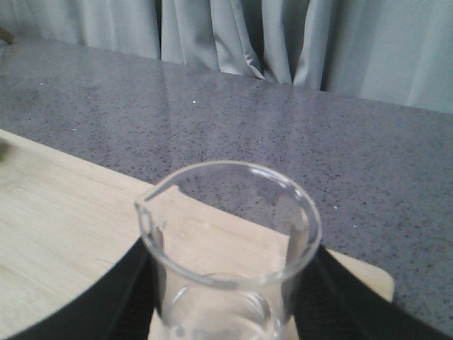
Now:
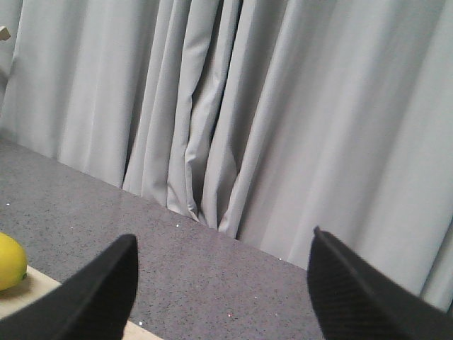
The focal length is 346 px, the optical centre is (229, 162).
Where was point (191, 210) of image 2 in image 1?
[251, 63]
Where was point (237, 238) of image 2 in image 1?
[323, 89]
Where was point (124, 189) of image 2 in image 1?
[164, 59]
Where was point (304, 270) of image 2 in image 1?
[439, 112]
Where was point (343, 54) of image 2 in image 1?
out of view
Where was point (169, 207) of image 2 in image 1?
[222, 70]
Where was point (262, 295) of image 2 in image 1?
[377, 146]
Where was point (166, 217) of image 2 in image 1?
[219, 79]
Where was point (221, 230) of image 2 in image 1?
[297, 83]
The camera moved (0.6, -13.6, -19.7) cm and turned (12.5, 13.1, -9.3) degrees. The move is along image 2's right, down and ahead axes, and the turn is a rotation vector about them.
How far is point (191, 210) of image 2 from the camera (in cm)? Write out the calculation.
In image 1: (251, 63)
Lens distortion: small
With the camera's turn undone = (251, 63) rotated by (-12.5, -13.1, 9.3) degrees = (181, 139)
Disparity in y = 139 - 210 = -71 px
Pixels from centre = 139 - 162 = -23 px
Depth = (focal length * move down - pixels from centre * move ahead) / disparity = (346 * (-13.6) - (-23) * (-19.7)) / (-71) = (-4705.6 - 453.1) / (-71) = -5158.7 / (-71) = 72.7 cm
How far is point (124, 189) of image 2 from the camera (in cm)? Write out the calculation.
In image 1: (164, 59)
Lens distortion: small
With the camera's turn undone = (164, 59) rotated by (-12.5, -13.1, 9.3) degrees = (94, 118)
Disparity in y = 118 - 189 = -71 px
Pixels from centre = 118 - 162 = -44 px
Depth = (focal length * move down - pixels from centre * move ahead) / disparity = (346 * (-13.6) - (-44) * (-19.7)) / (-71) = (-4705.6 - 866.8) / (-71) = -5572.4 / (-71) = 78.5 cm
